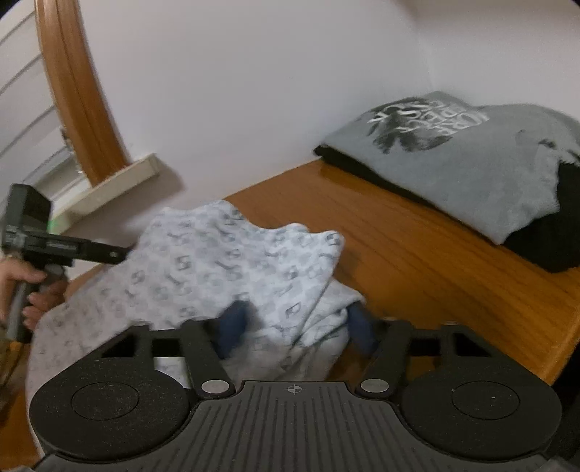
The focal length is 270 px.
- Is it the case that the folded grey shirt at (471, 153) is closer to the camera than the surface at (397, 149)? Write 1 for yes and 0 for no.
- 1
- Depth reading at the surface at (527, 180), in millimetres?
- That's 154 millimeters.
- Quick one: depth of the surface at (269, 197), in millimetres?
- Depth: 371 millimeters.
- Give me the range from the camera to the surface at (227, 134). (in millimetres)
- 381 millimeters.
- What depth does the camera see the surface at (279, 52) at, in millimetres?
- About 349 millimeters from the camera.
